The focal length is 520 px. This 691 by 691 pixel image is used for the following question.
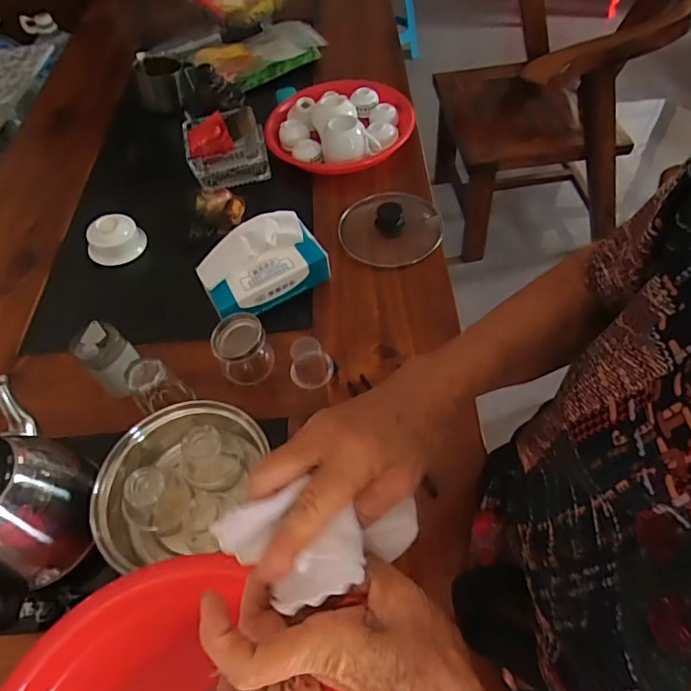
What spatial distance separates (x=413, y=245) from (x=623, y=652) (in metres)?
0.60

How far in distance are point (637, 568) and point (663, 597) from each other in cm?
2.2

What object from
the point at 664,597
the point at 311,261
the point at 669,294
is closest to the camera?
the point at 664,597

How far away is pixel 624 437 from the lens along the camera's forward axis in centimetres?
25.8

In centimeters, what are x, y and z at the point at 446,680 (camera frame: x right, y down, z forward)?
(4.7, 15.4, 25.0)

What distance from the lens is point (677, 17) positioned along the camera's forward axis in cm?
107.3

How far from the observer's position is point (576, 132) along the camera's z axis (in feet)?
4.41

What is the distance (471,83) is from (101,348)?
131.8 centimetres

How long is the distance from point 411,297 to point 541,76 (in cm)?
71.9

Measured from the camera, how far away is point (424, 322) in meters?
0.66

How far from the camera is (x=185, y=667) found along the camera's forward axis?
18.79 inches

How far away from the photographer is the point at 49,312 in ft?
2.58

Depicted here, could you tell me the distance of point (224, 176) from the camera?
2.749 feet

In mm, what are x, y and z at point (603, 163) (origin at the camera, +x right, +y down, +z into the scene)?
(682, -482, 1329)

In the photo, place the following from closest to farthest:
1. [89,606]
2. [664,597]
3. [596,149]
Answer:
1. [664,597]
2. [89,606]
3. [596,149]

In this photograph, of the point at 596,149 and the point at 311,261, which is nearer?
the point at 311,261

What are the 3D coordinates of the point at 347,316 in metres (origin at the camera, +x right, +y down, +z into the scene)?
(0.003, -0.039, 0.680)

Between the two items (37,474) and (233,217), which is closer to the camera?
(37,474)

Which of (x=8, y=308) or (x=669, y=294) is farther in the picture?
(x=8, y=308)

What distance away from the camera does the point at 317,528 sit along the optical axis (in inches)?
10.72

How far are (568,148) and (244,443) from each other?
121.4 centimetres

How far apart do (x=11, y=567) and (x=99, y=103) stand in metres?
0.91

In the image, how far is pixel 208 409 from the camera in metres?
0.54
